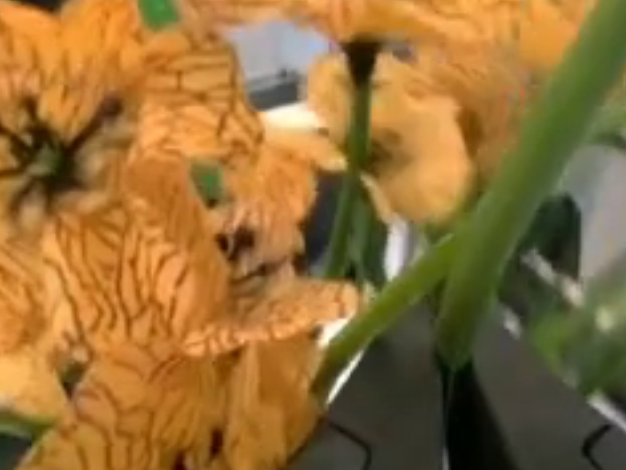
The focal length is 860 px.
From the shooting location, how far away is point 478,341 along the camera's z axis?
9.3 cm

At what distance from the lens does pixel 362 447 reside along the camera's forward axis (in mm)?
69

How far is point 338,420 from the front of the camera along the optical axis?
7.4 centimetres

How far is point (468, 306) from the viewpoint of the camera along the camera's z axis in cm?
9.4

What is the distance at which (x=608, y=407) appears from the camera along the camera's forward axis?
41.5 centimetres

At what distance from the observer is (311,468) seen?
0.066 meters

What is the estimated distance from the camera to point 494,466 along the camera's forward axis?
75 millimetres
